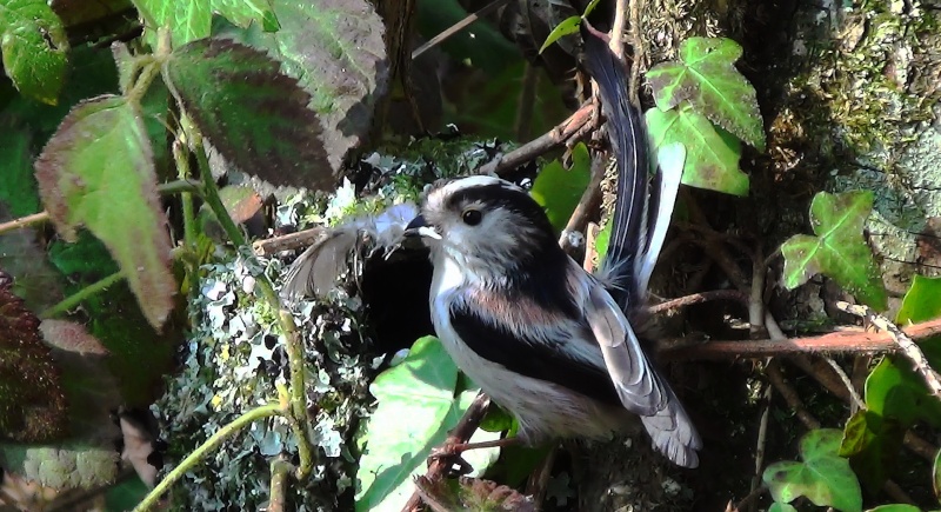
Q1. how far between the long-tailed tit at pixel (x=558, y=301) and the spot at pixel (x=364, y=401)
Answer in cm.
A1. Approx. 5.1 centimeters.

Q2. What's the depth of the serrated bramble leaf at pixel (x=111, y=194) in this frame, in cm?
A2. Approx. 25.5 centimeters.

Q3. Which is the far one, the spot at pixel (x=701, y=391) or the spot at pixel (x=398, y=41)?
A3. The spot at pixel (x=398, y=41).

